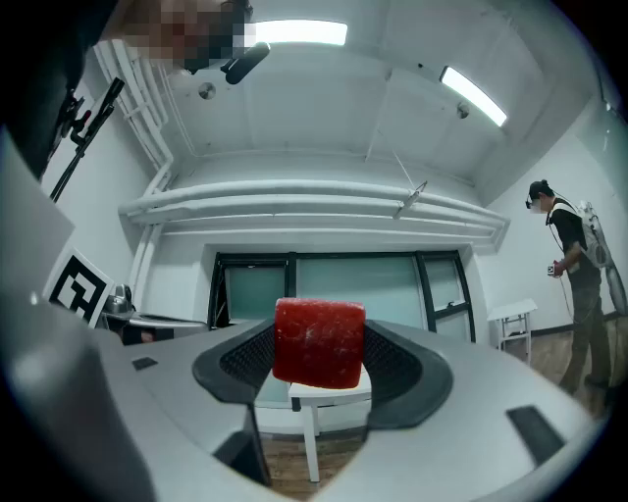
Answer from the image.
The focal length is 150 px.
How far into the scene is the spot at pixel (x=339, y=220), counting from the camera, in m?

Somewhere near 1.520 m.

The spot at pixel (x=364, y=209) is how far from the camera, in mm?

1327 mm.

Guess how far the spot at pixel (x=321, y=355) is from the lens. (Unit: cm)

The depth is 8.6 cm.

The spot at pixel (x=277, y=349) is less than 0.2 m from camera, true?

yes

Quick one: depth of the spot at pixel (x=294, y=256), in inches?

Approximately 66.2 in.

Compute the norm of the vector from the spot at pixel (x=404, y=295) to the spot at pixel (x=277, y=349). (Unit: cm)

About 203.2 cm apart.

